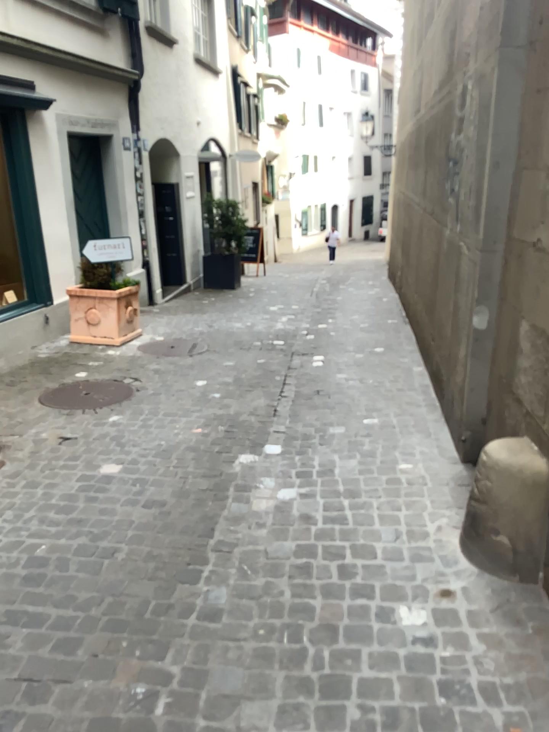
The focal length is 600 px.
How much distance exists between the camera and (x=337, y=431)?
3738 millimetres

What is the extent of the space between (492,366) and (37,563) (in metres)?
2.27

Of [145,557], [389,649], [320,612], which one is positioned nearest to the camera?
[389,649]

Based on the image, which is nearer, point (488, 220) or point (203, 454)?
point (488, 220)

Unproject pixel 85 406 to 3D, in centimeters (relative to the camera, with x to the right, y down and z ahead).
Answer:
(-133, 34, 423)

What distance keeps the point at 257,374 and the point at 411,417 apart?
1469 mm

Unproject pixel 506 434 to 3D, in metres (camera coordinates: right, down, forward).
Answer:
(1.10, 0.36, 2.83)

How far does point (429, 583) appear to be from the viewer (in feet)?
7.46

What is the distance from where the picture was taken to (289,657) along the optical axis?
1938 mm

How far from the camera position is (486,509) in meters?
2.35

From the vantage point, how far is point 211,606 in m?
2.18

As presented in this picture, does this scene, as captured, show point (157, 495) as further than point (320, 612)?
Yes

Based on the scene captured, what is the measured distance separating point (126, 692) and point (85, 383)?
3.20m

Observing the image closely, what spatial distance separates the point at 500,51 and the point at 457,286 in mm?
1230

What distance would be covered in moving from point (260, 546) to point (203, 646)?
0.61 meters

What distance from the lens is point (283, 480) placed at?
3.14m

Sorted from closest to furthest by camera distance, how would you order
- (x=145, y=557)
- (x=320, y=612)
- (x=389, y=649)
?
(x=389, y=649) < (x=320, y=612) < (x=145, y=557)

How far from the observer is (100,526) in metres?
2.70

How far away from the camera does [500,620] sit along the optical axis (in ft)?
6.80

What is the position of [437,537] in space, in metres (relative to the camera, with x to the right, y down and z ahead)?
(0.70, 0.77, 2.56)

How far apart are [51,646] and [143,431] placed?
1.87 meters

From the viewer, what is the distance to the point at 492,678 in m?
1.82

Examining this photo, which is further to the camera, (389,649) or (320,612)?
(320,612)
